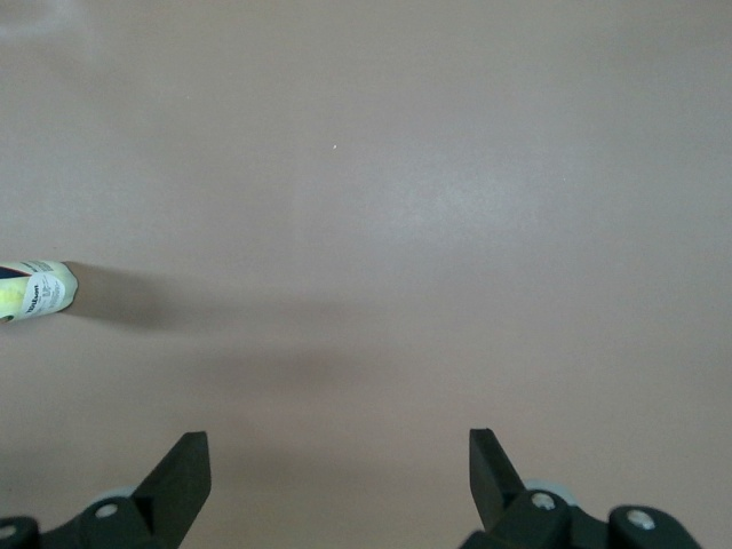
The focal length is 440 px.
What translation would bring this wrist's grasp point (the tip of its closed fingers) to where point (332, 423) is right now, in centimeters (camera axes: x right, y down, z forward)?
(-4.1, 15.1, 46.7)

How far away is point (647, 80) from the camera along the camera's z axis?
0.586m

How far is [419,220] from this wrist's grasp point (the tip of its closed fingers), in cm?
46.9

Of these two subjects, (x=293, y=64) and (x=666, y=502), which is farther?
(x=666, y=502)

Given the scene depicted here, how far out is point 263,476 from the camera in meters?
0.638

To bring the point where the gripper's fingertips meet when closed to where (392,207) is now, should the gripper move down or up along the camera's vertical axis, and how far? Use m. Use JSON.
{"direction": "up", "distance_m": 0.154}

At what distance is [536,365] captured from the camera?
62.0 cm

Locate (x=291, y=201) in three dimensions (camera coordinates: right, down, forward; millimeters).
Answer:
(-106, -102, 606)

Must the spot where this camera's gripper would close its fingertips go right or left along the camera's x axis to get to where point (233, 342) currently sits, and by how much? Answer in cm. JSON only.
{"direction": "left", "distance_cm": 17.9}

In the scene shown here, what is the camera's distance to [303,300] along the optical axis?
2.023 ft

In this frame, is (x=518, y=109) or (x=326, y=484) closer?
(x=518, y=109)

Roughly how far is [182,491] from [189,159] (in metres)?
0.557

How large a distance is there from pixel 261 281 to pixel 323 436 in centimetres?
23.7

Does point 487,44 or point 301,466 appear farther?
point 301,466

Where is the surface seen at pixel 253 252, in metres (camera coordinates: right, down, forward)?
(-0.159, -0.033, 0.612)

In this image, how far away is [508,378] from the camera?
0.622 meters

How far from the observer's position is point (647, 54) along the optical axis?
58.4 cm

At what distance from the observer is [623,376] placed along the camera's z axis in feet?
2.032

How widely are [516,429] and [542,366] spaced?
0.098 metres

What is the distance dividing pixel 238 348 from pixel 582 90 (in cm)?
58.8

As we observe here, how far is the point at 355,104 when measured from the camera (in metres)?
0.594

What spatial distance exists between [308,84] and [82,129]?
12.42 inches

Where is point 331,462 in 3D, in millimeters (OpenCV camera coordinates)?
(-54, 268, 635)

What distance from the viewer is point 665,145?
1.943 ft

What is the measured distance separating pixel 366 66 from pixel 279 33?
12.4 centimetres
